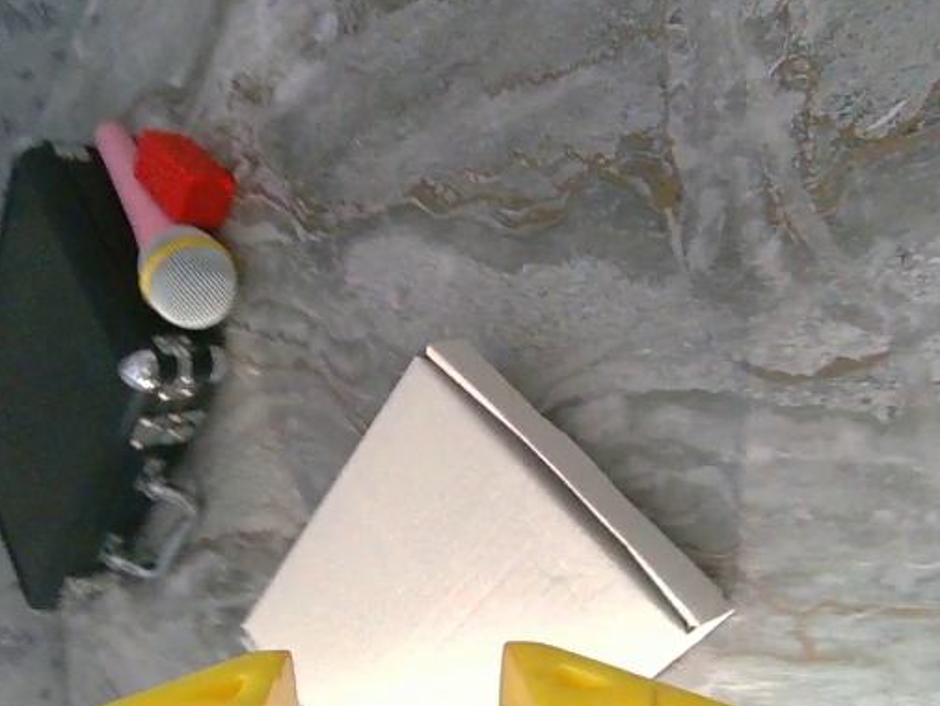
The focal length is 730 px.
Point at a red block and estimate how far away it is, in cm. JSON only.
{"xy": [187, 177], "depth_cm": 39.3}
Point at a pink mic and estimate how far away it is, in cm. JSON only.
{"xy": [175, 239], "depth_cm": 39.0}
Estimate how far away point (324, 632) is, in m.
0.335
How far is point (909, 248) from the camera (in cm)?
19.6
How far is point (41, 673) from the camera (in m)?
0.732
